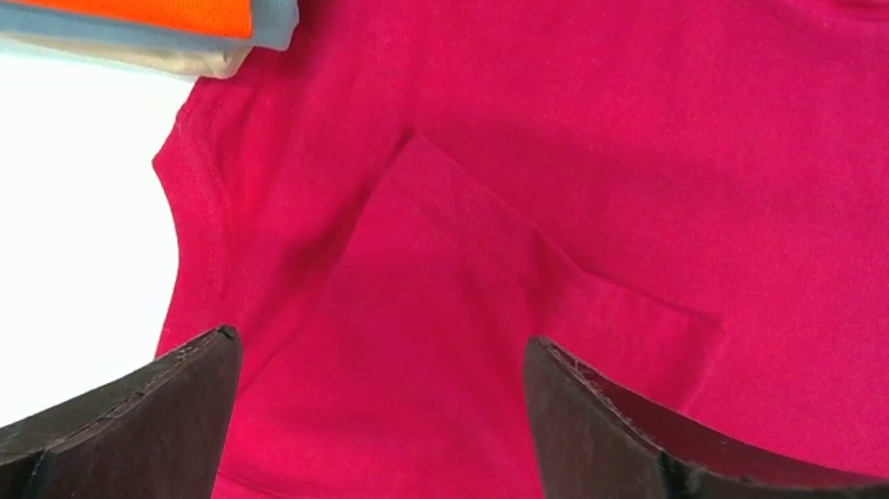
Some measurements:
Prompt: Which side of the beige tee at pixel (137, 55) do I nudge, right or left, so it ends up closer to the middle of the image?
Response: Left.

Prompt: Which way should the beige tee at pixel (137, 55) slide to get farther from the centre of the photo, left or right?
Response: Left.

